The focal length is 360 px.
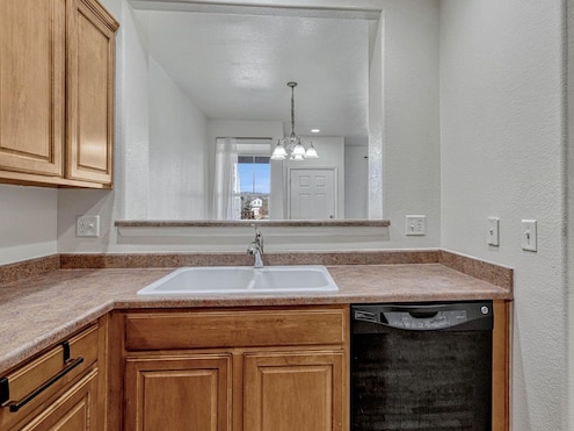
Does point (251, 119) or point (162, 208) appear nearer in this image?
point (162, 208)

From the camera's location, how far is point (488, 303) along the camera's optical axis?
53.1 inches

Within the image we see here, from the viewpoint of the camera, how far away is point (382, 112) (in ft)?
6.43

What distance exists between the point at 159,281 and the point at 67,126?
75 cm

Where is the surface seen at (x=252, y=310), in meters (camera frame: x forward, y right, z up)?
(1.34, -0.13, -0.35)

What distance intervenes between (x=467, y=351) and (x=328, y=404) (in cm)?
57

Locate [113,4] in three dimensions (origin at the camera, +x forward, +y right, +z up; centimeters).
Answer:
(192, -92, 112)

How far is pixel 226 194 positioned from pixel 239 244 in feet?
12.5

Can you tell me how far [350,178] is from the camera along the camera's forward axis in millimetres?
7594

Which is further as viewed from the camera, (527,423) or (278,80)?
(278,80)

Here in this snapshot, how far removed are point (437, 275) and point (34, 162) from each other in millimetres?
1702

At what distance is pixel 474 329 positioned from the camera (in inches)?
52.9

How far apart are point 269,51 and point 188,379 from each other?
2.66m

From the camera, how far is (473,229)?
1.61 m

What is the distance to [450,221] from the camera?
186cm

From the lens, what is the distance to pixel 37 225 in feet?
5.94

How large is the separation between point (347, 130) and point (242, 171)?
78.4 inches

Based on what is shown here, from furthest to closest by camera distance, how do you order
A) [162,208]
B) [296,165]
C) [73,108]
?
[296,165]
[162,208]
[73,108]

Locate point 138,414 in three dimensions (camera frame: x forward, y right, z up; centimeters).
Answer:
(133, -53, -71)

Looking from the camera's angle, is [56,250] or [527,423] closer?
[527,423]

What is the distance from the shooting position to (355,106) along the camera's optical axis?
4755 millimetres

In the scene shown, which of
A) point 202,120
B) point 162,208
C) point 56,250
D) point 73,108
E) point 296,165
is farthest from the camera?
point 296,165

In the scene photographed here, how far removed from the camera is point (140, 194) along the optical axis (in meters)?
2.13
